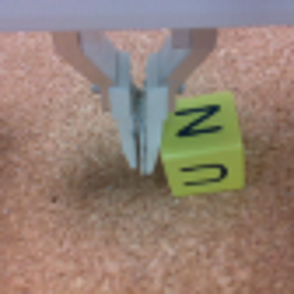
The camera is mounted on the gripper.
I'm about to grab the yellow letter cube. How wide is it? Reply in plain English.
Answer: About 3.4 centimetres across.
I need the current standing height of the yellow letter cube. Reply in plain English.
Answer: I'd say 3.7 centimetres.
